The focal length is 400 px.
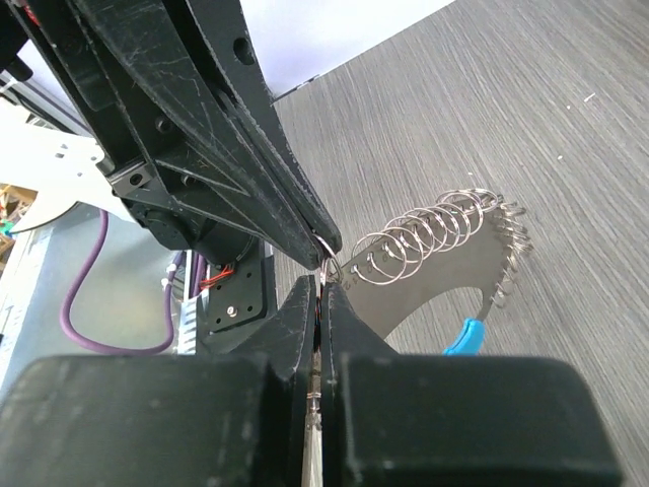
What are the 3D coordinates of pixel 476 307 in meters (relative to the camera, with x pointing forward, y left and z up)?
(0.302, -0.115, -0.050)

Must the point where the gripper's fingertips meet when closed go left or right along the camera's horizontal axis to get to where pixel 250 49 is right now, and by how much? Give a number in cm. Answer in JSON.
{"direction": "left", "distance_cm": 2.4}

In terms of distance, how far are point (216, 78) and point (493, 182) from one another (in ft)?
0.92

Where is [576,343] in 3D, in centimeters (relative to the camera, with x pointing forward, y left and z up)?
(26.1, -16.6, -6.7)

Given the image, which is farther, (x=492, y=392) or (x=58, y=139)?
(x=58, y=139)

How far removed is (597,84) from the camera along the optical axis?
34.6 cm

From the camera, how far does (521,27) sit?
1.376 ft

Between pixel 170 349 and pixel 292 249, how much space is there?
338 millimetres

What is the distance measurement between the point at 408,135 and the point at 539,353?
0.827 ft

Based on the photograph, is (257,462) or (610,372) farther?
(610,372)

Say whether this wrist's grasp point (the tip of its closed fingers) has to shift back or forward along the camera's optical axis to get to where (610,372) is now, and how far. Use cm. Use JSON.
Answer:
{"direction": "forward", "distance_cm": 9.6}

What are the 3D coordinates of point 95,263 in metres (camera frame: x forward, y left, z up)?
(0.598, 0.349, -0.031)

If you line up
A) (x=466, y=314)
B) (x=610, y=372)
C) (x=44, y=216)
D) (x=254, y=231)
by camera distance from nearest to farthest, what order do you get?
1. (x=254, y=231)
2. (x=610, y=372)
3. (x=466, y=314)
4. (x=44, y=216)

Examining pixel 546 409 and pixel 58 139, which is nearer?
pixel 546 409

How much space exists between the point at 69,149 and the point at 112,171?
0.23 m

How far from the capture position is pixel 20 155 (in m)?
0.35

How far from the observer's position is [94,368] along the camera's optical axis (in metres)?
0.03

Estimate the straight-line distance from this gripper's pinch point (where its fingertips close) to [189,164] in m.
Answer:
0.07

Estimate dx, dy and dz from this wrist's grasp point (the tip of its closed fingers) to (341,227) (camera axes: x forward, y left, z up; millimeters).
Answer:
(255, -18, 33)

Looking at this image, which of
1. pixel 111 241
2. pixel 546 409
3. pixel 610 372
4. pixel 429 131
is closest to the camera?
pixel 546 409

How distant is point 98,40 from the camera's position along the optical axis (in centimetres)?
12.4

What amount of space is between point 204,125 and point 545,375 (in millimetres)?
127

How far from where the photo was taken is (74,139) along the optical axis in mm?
358

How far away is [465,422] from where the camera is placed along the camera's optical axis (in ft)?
0.10

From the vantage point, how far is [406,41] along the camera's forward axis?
1.649 feet

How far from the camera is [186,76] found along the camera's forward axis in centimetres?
12.8
